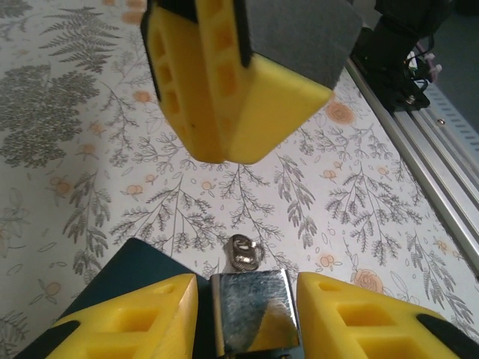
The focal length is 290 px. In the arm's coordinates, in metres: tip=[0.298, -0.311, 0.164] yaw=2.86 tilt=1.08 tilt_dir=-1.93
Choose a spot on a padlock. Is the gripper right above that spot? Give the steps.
Padlock: at (254, 310)
Where the gripper would land: (246, 290)
Offset right in the image ≈ 0.003 m
Offset up in the image ≈ -0.006 m
Image right, in the arm's axes = (cos(yaw), sin(yaw)) = (cos(2.86), sin(2.86)) = (-0.961, 0.278)
Image up, in the arm's axes = (-sin(yaw), cos(yaw)) = (-0.278, -0.961)
Move = offset right × image right + offset up × image up = 0.003 × (-0.961, 0.278) + (-0.006) × (-0.278, -0.961) = (-0.001, 0.007) m
New position = tip + move = (0.298, -0.311) + (-0.001, 0.007) = (0.297, -0.304) m
Distance to move = √((-0.001)² + 0.007²) = 0.007 m
Lined up (within 0.02 m)? 0.007 < 0.02, so yes
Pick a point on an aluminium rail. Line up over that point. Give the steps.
Aluminium rail: at (419, 165)
Where the gripper would land: (246, 290)
Offset right in the image ≈ 0.232 m
Offset up in the image ≈ 0.189 m
Image right, in the arm's axes = (cos(yaw), sin(yaw)) = (cos(2.86), sin(2.86)) = (-0.961, 0.278)
Image up, in the arm's axes = (-sin(yaw), cos(yaw)) = (-0.278, -0.961)
Move = offset right × image right + offset up × image up = 0.232 × (-0.961, 0.278) + 0.189 × (-0.278, -0.961) = (-0.275, -0.117) m
New position = tip + move = (0.298, -0.311) + (-0.275, -0.117) = (0.023, -0.428) m
Distance to move = √((-0.275)² + (-0.117)²) = 0.299 m
Lined up before the move (within 0.02 m)? 0.299 ≥ 0.02, so no
